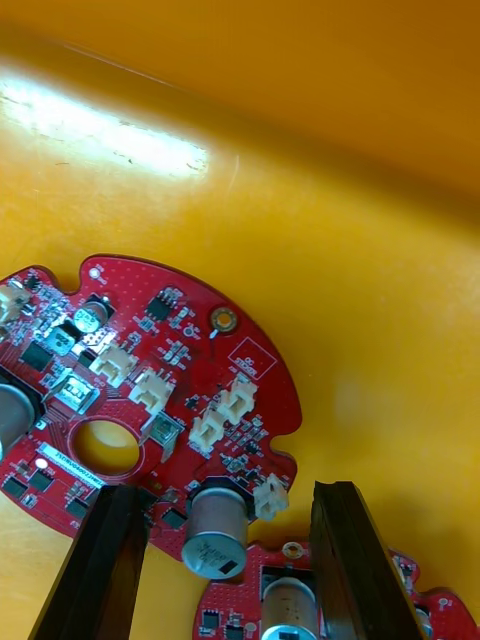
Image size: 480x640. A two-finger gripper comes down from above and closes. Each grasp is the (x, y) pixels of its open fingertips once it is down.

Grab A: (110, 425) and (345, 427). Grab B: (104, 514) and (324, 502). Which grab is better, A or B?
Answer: B

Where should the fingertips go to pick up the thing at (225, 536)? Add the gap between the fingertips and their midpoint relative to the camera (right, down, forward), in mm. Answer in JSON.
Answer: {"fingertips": [[146, 526], [285, 521]], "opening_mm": 39, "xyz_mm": [-4, 60, 109]}

